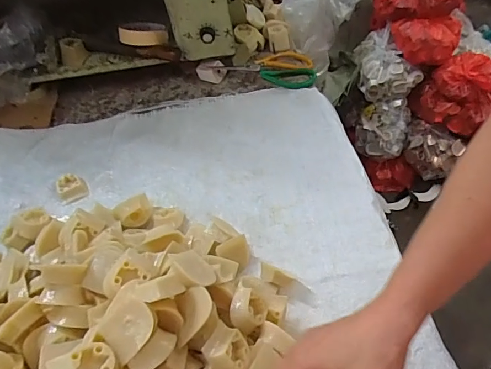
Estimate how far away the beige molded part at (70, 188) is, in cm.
59.6
